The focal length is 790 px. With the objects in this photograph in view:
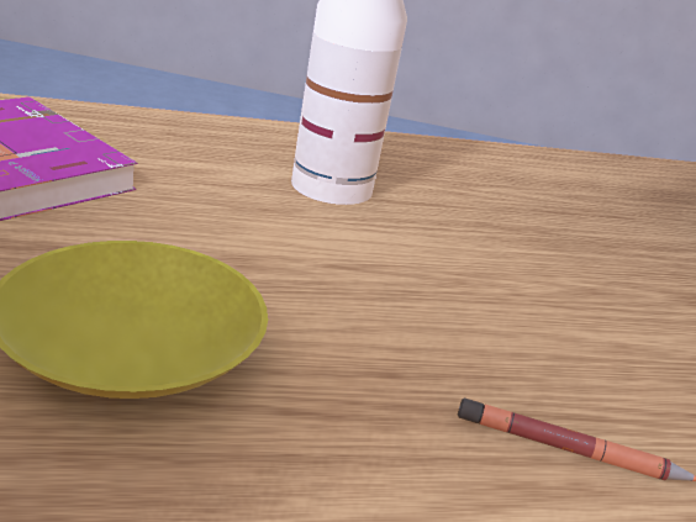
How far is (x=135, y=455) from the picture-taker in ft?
1.023

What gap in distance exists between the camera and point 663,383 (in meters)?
0.426

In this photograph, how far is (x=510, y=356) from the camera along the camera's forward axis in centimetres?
42.3

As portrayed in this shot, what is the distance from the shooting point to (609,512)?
33.1cm

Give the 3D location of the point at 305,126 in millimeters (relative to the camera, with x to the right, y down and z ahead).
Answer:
(-29, -93, 545)

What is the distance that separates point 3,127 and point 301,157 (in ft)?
0.664

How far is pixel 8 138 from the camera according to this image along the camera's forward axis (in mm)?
511

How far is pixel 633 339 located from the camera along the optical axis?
461mm

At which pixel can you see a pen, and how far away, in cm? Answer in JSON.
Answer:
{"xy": [573, 441], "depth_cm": 35.6}

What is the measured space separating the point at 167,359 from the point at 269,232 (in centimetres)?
15.6

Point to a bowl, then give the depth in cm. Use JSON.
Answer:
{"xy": [126, 317], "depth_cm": 38.6}

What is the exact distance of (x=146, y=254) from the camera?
41.1cm

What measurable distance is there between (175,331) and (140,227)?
0.117m

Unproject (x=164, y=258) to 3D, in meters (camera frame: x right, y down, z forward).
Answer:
(-0.096, -0.001, 0.412)

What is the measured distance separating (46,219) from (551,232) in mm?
344

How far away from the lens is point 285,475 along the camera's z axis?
0.317 m
